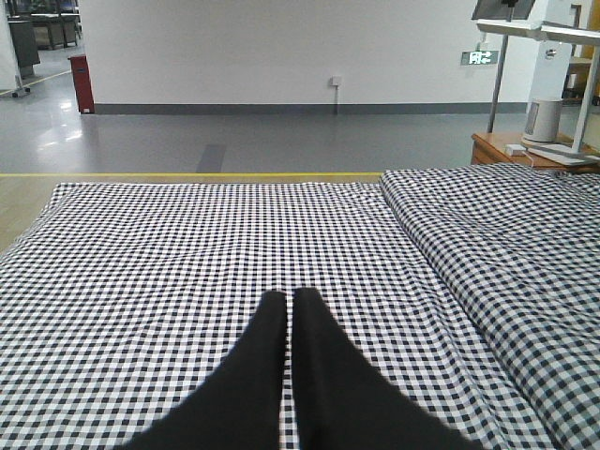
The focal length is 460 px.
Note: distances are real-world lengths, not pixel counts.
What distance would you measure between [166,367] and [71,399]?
0.453 ft

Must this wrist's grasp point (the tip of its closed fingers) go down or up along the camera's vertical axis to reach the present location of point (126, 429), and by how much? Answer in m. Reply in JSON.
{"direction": "down", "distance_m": 0.274}

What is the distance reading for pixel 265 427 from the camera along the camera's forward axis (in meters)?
0.06

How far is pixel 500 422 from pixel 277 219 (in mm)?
746

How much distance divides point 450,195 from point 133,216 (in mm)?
872

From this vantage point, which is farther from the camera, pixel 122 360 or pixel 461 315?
pixel 461 315

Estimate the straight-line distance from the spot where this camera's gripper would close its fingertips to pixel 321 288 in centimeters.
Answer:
85.7

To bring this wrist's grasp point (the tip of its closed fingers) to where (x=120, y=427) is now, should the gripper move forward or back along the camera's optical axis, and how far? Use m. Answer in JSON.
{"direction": "forward", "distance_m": 0.521}

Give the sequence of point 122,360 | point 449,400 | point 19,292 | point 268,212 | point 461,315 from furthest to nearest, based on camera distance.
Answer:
point 268,212 → point 19,292 → point 461,315 → point 122,360 → point 449,400

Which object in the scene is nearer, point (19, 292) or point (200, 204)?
point (19, 292)

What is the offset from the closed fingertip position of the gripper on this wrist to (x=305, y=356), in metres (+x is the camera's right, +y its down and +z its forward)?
(0.003, -0.002, -0.033)

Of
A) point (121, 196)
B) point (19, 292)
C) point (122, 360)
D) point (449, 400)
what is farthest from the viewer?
point (121, 196)

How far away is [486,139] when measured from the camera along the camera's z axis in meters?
2.02

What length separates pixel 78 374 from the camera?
2.393ft

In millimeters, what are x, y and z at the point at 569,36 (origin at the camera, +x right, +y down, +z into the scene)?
(923, -561, 1537)

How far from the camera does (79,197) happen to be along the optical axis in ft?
4.63

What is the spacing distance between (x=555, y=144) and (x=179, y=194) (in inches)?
57.65

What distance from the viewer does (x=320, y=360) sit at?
82 mm

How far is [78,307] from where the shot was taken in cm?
89.5

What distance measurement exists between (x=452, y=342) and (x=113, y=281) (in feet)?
2.21

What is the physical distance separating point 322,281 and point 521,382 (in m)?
0.41

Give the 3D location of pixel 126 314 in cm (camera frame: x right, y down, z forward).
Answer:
(-30.4, 20.3, 87.2)

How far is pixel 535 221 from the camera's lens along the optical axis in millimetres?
1086

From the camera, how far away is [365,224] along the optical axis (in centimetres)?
124.4

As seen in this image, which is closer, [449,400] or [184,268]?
[449,400]

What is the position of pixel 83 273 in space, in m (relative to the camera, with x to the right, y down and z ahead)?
(-0.443, 0.145, 1.010)

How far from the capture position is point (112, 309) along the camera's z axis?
88.5cm
